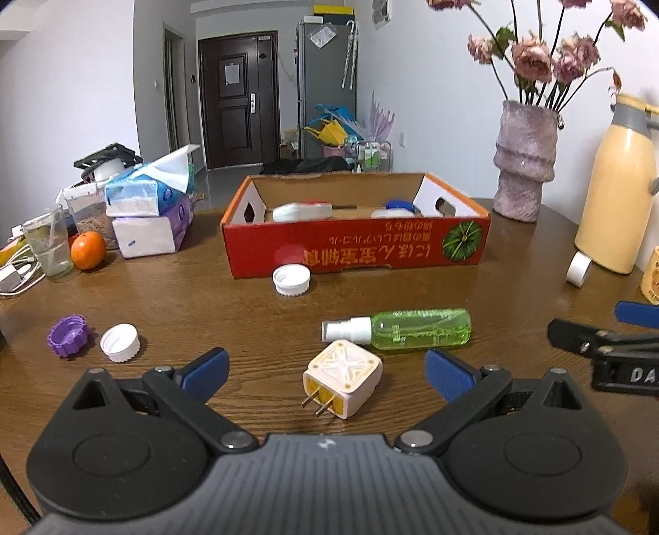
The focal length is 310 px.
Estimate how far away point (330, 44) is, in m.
2.308
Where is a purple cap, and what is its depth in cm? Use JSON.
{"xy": [68, 335], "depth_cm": 24.9}
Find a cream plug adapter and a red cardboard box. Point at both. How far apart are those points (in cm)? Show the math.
Cream plug adapter: pixel (341, 378), depth ≈ 19.5 cm
Red cardboard box: pixel (354, 247), depth ≈ 35.0 cm
Gap across the image ≈ 10.2 cm
Depth gap = 35.0 − 19.5 = 15.5 cm
Total distance = √(gap across the image² + depth gap²) = √(10.2² + 15.5²) = 18.6 cm
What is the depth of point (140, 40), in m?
1.732
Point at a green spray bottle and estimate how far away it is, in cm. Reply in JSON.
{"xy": [399, 329], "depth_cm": 24.6}
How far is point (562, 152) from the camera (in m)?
0.625
